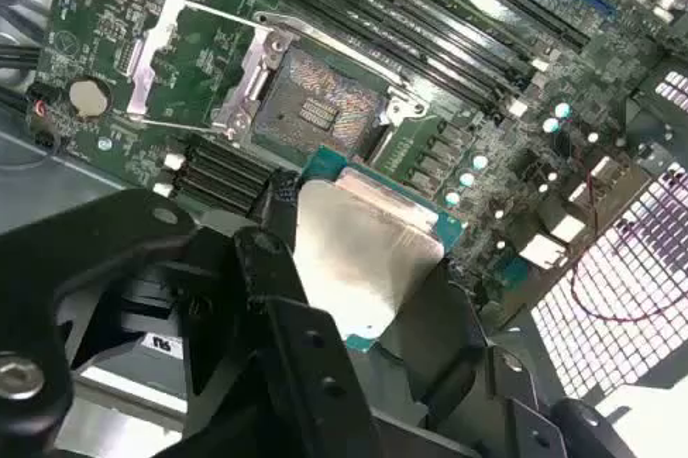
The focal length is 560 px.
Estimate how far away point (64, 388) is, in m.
0.063
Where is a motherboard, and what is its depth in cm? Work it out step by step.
Location: (470, 69)
Endpoints: (37, 134), (622, 134)
Size in the image = 622 - 37 = 585 px
True size: about 32.7 cm
Distance from the camera = focal length * true size / size in the image = 560 * 32.7 / 585 = 31.3 cm
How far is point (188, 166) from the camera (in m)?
0.321
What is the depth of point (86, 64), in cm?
29.4
